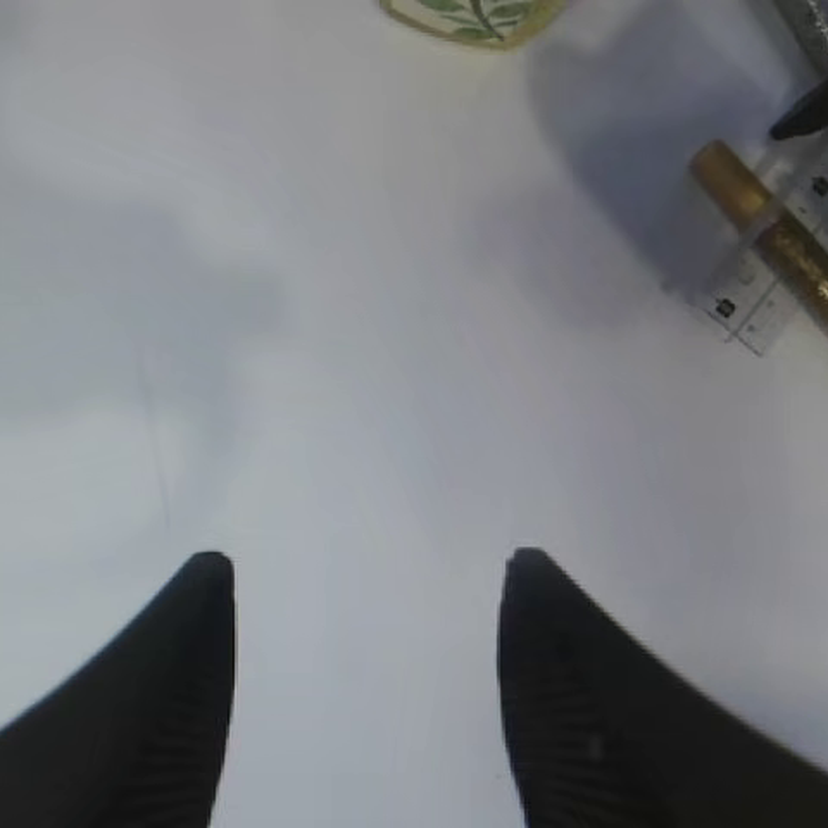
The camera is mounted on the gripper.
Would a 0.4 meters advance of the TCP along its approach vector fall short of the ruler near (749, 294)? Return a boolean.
False
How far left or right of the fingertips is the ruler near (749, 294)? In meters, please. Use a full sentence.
Centering the tool tip on the ruler near (749, 294) calls for a sideways translation of 0.124 meters right.
